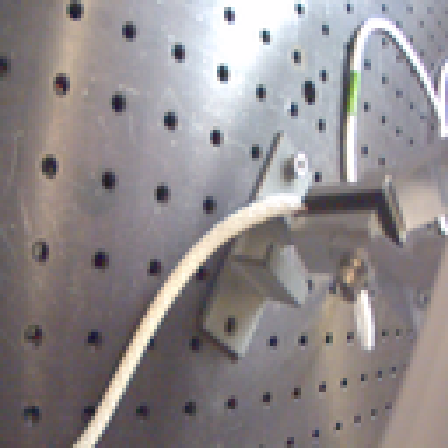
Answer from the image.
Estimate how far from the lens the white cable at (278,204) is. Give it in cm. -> 14.0
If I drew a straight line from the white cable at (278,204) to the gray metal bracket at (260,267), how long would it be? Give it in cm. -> 2.4
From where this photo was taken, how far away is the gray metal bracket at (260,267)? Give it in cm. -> 15.4
